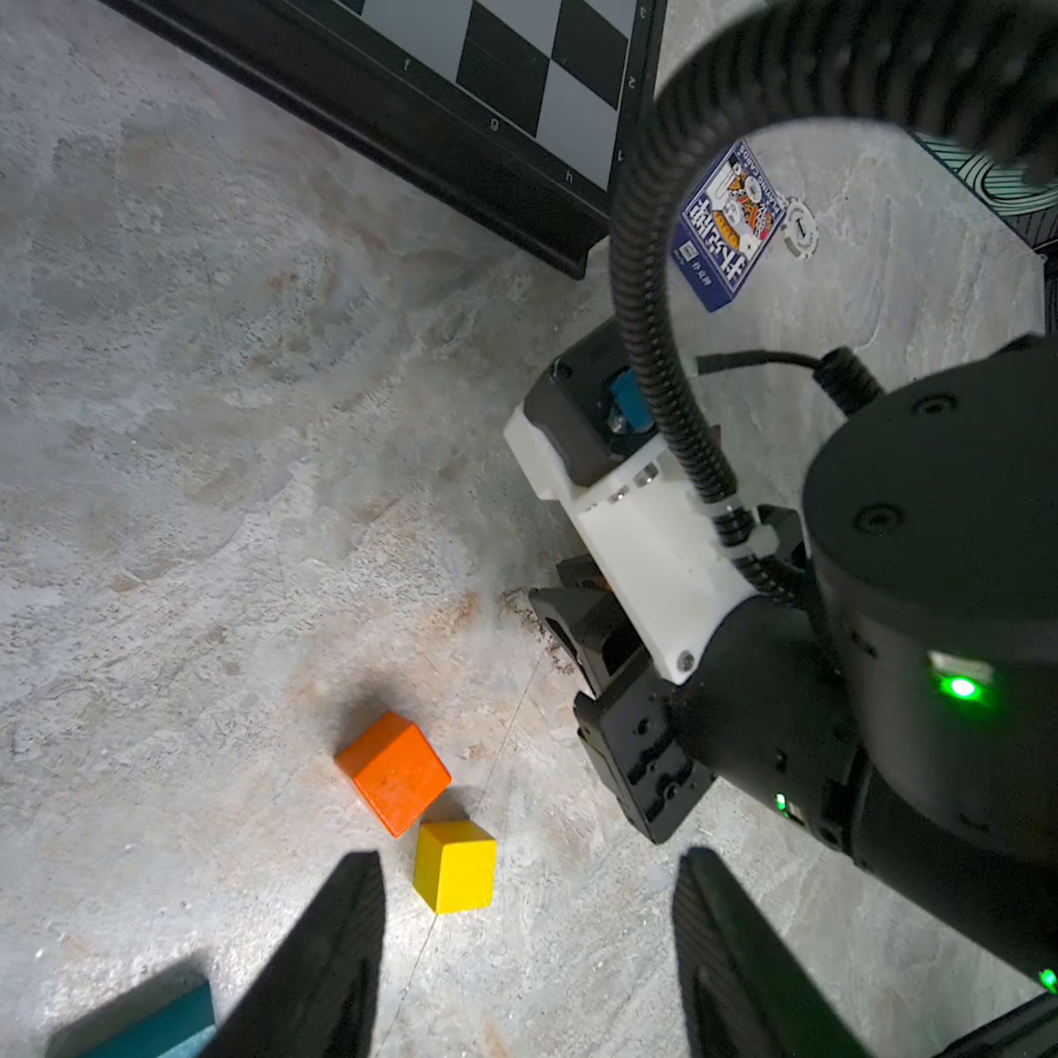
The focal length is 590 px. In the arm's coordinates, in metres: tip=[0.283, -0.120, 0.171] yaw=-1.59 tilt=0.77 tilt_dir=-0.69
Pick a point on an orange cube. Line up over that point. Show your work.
Orange cube: pixel (394, 773)
Spot straight below the gripper: (314, 717)
Error right in the image ≈ 0.023 m
Error up in the image ≈ -0.018 m
Image right, in the arm's axes = (cos(yaw), sin(yaw)) = (cos(-1.59), sin(-1.59)) = (-0.019, -1.000)
Image up, in the arm's axes = (-sin(yaw), cos(yaw)) = (1.000, -0.019)
Move = error right * image right + error up * image up = 0.023 * (-0.019, -1.000) + (-0.018) * (1.000, -0.019) = (-0.018, -0.023) m
New position = tip + move = (0.283, -0.120) + (-0.018, -0.023) = (0.265, -0.143) m
Distance to move = sqrt((-0.018)^2 + (-0.023)^2) = 0.029 m
Already lined up (within 0.02 m)? 0.029 >= 0.02, so no
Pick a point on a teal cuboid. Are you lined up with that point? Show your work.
Teal cuboid: pixel (157, 1024)
Spot straight below the gripper: (314, 717)
Error right in the image ≈ -0.049 m
Error up in the image ≈ -0.089 m
Image right, in the arm's axes = (cos(yaw), sin(yaw)) = (cos(-1.59), sin(-1.59)) = (-0.019, -1.000)
Image up, in the arm's axes = (-sin(yaw), cos(yaw)) = (1.000, -0.019)
Move = error right * image right + error up * image up = -0.049 * (-0.019, -1.000) + (-0.089) * (1.000, -0.019) = (-0.088, 0.051) m
New position = tip + move = (0.283, -0.120) + (-0.088, 0.051) = (0.195, -0.069) m
Distance to move = sqrt((-0.088)^2 + 0.051^2) = 0.102 m
Lined up (within 0.02 m)? 0.102 >= 0.02, so no
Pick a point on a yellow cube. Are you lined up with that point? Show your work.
Yellow cube: pixel (454, 865)
Spot straight below the gripper: (314, 717)
Error right in the image ≈ 0.051 m
Error up in the image ≈ -0.055 m
Image right, in the arm's axes = (cos(yaw), sin(yaw)) = (cos(-1.59), sin(-1.59)) = (-0.019, -1.000)
Image up, in the arm's axes = (-sin(yaw), cos(yaw)) = (1.000, -0.019)
Move = error right * image right + error up * image up = 0.051 * (-0.019, -1.000) + (-0.055) * (1.000, -0.019) = (-0.056, -0.050) m
New position = tip + move = (0.283, -0.120) + (-0.056, -0.050) = (0.227, -0.170) m
Distance to move = sqrt((-0.056)^2 + (-0.050)^2) = 0.075 m
Lined up (within 0.02 m)? 0.075 >= 0.02, so no
